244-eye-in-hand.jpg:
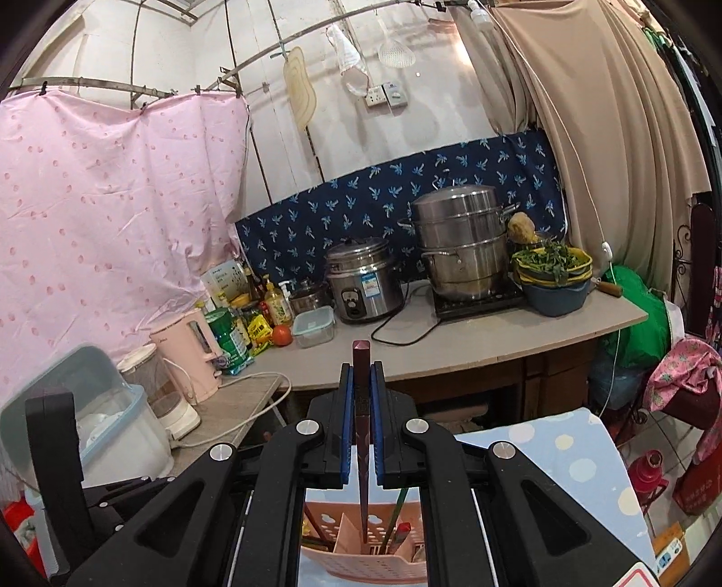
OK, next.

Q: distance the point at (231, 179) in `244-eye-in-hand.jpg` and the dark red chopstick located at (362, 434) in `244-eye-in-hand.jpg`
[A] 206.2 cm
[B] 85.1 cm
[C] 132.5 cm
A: [C]
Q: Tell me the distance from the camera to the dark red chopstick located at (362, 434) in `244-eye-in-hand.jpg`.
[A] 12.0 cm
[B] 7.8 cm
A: [A]
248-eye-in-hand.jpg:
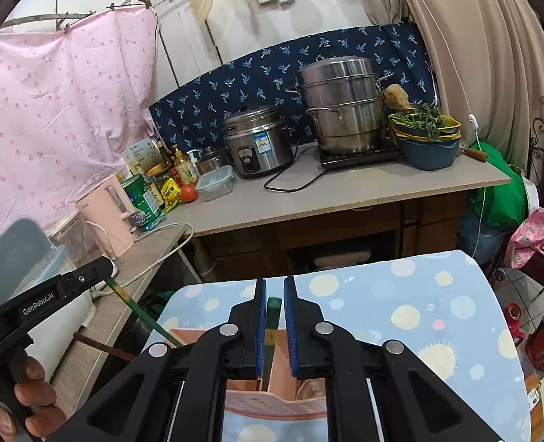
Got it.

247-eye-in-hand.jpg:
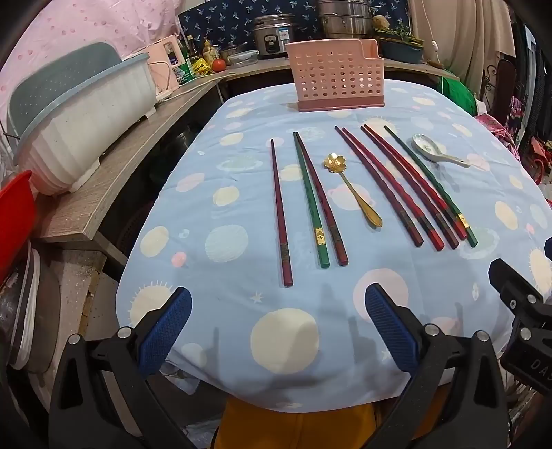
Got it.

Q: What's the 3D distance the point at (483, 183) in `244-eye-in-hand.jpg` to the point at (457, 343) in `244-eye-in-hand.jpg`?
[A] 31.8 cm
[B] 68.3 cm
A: [B]
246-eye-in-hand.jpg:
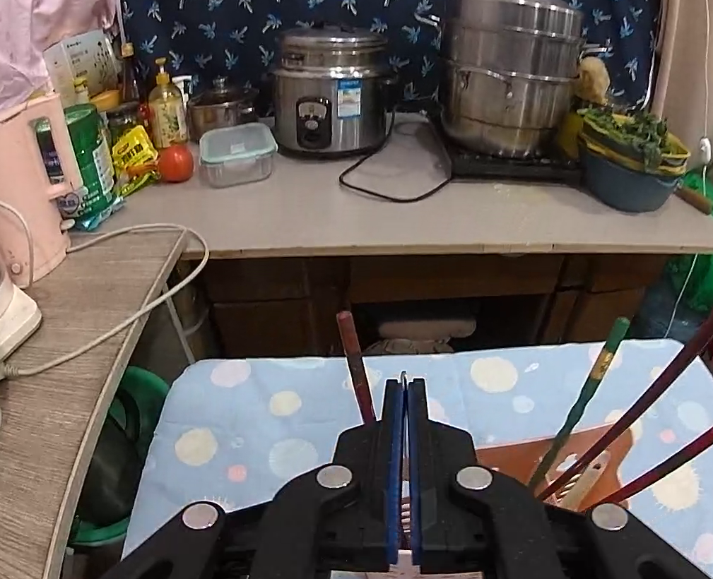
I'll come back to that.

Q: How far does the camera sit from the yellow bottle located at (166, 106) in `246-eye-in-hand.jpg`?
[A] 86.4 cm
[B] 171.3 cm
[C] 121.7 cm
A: [A]
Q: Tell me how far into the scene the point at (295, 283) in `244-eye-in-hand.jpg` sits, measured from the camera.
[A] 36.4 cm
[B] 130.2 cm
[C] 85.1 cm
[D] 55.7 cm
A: [B]
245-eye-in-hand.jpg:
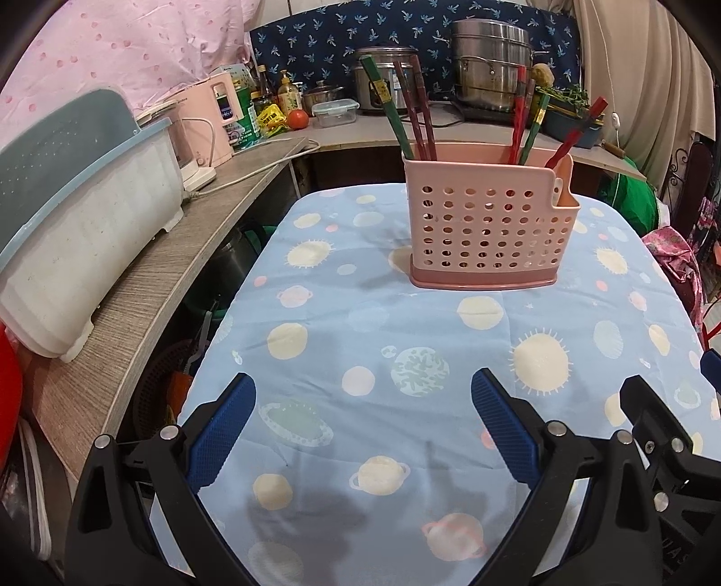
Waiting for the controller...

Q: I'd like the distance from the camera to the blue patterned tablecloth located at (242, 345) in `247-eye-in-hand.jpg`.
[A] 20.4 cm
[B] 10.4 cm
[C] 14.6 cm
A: [C]
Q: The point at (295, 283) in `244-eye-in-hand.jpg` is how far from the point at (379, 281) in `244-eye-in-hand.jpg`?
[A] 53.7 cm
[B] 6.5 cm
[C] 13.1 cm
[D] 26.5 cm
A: [A]
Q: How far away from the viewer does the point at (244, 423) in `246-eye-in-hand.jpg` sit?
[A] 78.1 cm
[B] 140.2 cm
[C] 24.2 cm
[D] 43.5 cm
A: [D]
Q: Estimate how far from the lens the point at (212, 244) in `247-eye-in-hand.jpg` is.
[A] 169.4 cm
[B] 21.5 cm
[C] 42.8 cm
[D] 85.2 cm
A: [B]
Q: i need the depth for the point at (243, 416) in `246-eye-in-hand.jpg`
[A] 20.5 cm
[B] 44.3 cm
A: [B]
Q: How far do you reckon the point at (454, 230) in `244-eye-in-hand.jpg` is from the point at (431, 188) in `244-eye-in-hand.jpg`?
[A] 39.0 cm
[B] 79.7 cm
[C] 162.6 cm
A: [A]
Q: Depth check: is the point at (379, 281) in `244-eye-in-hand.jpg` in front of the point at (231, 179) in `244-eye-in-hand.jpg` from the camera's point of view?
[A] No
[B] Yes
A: [B]
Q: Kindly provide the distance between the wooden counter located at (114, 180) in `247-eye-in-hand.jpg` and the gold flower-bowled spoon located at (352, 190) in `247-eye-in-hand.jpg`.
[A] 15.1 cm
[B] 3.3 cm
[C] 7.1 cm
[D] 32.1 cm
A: [D]
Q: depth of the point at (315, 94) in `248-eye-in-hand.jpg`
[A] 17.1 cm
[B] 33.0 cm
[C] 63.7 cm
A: [C]
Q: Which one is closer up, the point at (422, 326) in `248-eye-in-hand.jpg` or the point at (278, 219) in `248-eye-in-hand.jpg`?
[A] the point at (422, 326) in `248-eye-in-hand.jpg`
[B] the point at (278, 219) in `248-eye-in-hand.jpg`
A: [A]
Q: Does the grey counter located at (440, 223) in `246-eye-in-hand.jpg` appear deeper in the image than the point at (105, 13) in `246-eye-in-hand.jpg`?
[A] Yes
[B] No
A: [B]
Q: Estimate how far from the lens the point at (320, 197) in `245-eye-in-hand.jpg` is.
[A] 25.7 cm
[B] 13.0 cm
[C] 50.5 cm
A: [C]
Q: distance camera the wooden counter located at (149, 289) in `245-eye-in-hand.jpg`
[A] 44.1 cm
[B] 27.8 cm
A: [B]
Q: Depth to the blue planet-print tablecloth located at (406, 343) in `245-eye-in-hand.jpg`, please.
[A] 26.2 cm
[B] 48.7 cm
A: [A]
